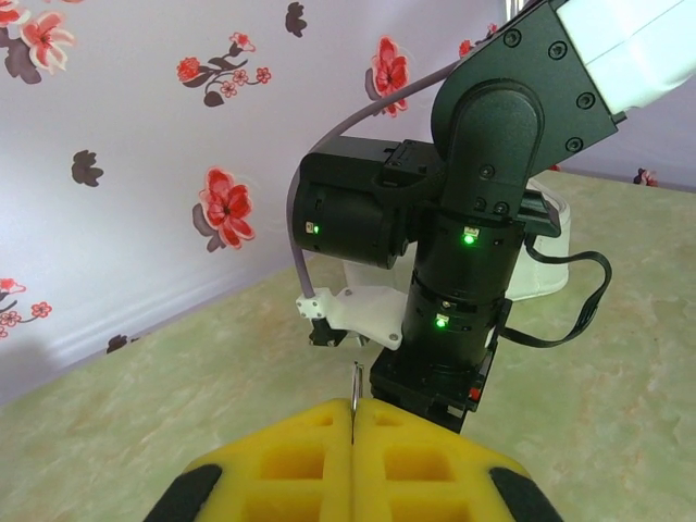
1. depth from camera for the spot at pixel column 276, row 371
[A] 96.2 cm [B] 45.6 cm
B
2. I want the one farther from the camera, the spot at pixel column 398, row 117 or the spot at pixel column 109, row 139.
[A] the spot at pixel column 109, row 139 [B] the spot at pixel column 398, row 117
B
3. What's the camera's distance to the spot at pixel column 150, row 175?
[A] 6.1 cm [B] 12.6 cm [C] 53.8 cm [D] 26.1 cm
C
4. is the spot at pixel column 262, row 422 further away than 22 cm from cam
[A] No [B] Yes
B
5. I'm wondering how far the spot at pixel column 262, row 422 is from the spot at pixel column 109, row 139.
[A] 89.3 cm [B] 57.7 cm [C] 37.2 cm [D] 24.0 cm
C
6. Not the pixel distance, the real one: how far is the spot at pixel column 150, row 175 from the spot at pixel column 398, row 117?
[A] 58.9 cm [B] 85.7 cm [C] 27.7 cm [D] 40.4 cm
D
